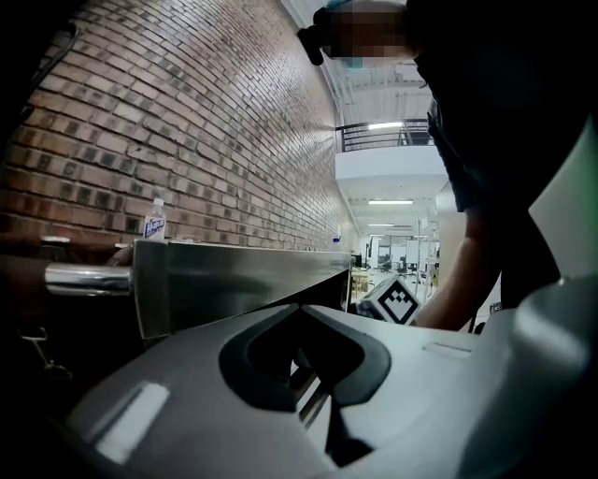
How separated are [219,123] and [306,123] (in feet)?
4.324

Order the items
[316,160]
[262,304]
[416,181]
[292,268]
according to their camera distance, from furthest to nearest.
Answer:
[416,181] → [316,160] → [292,268] → [262,304]

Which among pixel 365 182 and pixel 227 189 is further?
pixel 365 182

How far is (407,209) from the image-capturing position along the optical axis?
3.621 metres

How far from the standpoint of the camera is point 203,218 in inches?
20.83

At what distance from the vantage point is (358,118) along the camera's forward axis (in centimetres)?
327.6

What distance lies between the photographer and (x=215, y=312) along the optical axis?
11.9 cm

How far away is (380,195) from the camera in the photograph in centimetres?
315.8

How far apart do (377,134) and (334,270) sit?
3.654 meters

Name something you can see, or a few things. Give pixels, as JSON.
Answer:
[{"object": "brick wall", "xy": [186, 123]}]

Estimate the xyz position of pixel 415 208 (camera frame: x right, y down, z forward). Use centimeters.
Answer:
(345.7, -89.4, 344.7)

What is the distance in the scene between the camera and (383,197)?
10.617 feet

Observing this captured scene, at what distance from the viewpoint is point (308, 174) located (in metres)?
1.493

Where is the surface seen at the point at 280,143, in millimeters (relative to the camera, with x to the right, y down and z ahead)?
(-144, -757, 999)

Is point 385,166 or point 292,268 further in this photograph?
point 385,166

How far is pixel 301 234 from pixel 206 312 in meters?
1.272

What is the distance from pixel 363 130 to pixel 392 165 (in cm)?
129.9

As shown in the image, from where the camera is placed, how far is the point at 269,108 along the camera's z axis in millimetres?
833
